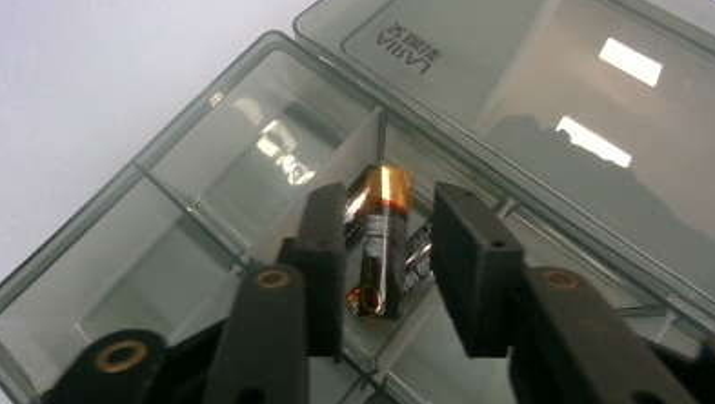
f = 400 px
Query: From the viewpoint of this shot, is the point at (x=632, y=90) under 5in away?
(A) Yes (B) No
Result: (B) No
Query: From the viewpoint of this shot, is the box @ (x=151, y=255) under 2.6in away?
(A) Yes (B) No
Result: (B) No
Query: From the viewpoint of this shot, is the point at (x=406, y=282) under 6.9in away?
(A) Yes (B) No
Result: (A) Yes
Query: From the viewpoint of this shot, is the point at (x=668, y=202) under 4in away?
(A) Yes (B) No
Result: (B) No
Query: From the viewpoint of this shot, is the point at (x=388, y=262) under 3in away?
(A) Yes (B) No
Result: (B) No
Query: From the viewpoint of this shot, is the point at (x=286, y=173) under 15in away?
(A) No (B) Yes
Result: (B) Yes
